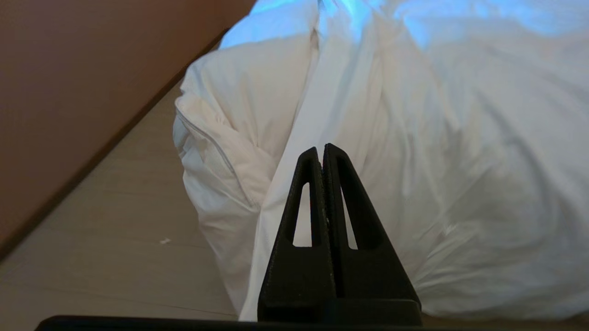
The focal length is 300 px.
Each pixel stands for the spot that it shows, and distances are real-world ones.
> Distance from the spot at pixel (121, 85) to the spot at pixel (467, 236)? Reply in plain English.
Approximately 150.7 cm.
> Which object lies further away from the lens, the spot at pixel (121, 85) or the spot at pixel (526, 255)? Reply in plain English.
It would be the spot at pixel (121, 85).
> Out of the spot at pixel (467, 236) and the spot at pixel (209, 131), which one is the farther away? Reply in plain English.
That's the spot at pixel (467, 236).
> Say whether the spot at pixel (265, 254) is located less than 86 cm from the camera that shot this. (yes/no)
yes
